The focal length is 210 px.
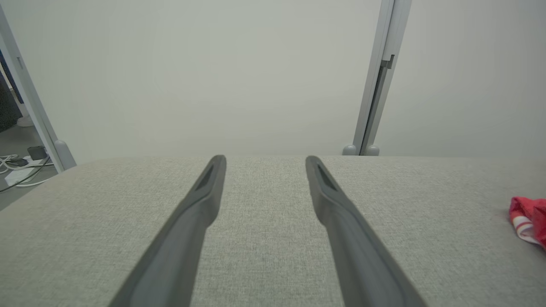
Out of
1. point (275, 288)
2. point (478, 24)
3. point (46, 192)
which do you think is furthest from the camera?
point (478, 24)

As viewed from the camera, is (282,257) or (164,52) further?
(164,52)

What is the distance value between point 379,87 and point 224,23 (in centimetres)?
45.2

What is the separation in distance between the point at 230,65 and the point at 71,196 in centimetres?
44.0

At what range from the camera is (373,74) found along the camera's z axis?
0.566 meters

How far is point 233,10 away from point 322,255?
553mm

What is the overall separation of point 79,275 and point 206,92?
1.671ft

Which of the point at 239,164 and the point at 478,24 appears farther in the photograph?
the point at 478,24

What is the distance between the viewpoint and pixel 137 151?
70.6cm

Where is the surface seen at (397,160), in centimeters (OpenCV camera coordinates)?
(21.0, 2.7, 35.2)

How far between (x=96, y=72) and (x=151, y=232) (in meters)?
0.614

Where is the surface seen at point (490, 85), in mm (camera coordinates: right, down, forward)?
(607, -166, 560)

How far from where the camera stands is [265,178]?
0.985ft

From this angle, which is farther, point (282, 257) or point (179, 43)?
point (179, 43)

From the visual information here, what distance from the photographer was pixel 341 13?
19.73 inches

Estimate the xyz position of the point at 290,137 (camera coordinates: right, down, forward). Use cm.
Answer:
(5.5, -2.4, 66.0)

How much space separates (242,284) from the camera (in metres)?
0.164

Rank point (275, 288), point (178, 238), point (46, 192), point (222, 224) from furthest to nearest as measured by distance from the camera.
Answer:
point (46, 192) → point (222, 224) → point (275, 288) → point (178, 238)

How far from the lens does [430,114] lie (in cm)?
60.9

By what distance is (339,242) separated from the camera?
68 millimetres

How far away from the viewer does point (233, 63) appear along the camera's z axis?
0.563 metres

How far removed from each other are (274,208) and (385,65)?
52.9 centimetres

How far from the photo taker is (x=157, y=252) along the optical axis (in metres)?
0.057
